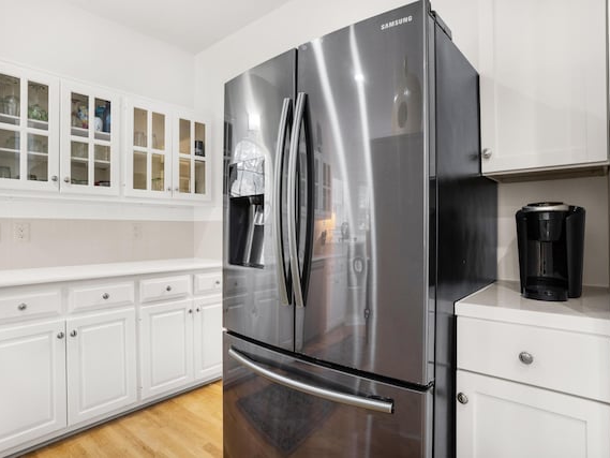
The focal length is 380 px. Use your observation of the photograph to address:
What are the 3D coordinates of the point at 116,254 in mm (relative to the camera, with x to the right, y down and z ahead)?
(-1445, 198, 2883)

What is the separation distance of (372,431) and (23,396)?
6.03 feet

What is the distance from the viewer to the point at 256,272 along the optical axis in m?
1.50

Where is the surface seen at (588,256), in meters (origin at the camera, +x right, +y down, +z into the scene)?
(1.16, 0.11, 1.54)

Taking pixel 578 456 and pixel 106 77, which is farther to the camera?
pixel 106 77

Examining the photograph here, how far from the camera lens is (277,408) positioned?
1.41 m

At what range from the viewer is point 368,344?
1167 mm

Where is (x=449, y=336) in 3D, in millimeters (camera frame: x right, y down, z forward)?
(479, 355, 1244)

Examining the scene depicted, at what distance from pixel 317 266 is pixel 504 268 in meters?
0.97

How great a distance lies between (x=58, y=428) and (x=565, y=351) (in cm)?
241

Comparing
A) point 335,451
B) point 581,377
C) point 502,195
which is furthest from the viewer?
point 502,195

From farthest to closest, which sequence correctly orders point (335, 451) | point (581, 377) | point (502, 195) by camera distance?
1. point (502, 195)
2. point (335, 451)
3. point (581, 377)

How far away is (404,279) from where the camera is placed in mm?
1098

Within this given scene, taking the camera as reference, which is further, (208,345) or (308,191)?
(208,345)

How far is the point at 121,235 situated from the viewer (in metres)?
2.91

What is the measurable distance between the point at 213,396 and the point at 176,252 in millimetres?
1259

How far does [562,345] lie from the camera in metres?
1.08

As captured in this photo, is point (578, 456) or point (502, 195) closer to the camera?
point (578, 456)

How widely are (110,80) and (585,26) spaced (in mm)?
2953

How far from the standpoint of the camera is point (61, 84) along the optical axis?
2.31 m

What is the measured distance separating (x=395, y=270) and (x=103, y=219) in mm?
2456

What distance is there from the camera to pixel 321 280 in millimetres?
1273

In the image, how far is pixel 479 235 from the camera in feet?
4.94
